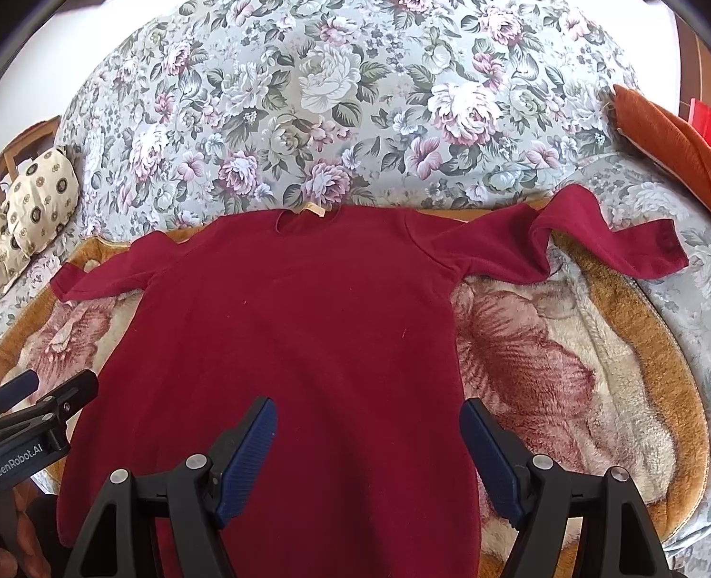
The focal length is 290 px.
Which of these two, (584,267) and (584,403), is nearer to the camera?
(584,403)

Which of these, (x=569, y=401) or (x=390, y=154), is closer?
(x=569, y=401)

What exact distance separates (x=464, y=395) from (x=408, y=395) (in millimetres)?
42

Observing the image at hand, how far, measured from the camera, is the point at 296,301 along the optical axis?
265 millimetres

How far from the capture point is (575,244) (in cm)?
29.7

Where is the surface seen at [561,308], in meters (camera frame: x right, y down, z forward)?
(0.209, 0.014, 0.245)

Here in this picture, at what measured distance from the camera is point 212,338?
0.240 m

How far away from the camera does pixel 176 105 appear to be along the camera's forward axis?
41.9 cm

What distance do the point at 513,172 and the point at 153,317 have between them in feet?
1.770

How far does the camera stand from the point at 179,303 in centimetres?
29.0

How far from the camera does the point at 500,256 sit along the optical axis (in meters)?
0.284

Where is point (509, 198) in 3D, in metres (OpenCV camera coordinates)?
(0.246, -0.154, 0.413)

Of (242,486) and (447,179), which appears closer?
(242,486)

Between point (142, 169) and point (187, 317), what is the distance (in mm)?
437

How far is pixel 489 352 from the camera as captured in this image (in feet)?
0.684

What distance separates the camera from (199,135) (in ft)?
1.432

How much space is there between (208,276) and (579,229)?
0.413 meters
